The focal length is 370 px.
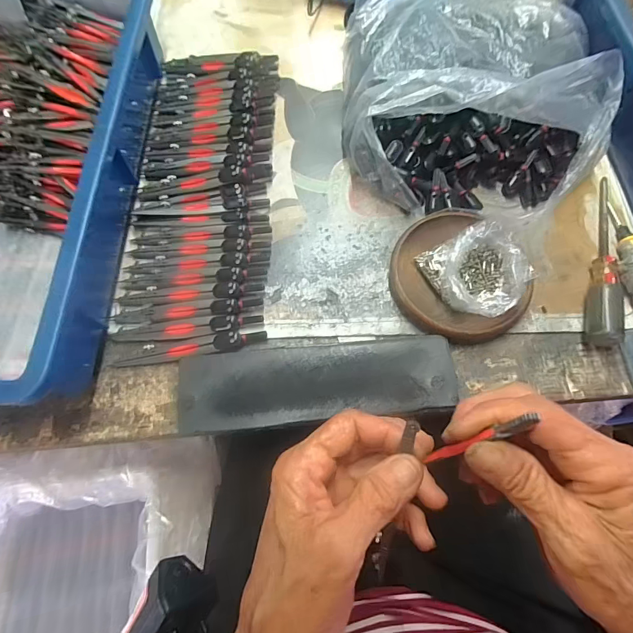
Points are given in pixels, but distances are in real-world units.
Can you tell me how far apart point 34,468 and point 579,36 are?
0.706m

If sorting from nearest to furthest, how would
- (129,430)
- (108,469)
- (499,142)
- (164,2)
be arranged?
(129,430) < (499,142) < (108,469) < (164,2)

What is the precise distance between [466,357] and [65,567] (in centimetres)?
65.9

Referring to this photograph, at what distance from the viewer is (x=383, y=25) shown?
14.77 inches

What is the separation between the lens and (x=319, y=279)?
329 millimetres

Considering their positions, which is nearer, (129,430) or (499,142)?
(129,430)

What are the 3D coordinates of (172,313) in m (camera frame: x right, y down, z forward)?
(-0.122, -0.002, 0.310)

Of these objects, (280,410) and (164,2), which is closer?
(280,410)

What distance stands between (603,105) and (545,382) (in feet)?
0.779

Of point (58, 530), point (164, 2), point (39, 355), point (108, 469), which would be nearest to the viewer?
point (39, 355)

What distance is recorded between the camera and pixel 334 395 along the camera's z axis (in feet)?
0.925

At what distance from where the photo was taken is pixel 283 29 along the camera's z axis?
440 mm

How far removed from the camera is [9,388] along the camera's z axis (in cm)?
22.1

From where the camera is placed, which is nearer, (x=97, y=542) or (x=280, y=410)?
(x=280, y=410)

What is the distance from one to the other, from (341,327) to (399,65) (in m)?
0.247

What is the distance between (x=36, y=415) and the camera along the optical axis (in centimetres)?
29.0

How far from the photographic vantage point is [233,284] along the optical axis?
0.312m

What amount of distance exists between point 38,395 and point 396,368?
0.244m

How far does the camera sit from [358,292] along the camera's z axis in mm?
324

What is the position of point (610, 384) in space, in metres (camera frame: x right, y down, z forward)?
(0.235, 0.054, 0.294)

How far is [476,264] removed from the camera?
31.0 centimetres

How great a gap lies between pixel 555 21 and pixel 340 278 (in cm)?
33.5

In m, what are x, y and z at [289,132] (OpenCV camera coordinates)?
(-0.028, -0.196, 0.390)
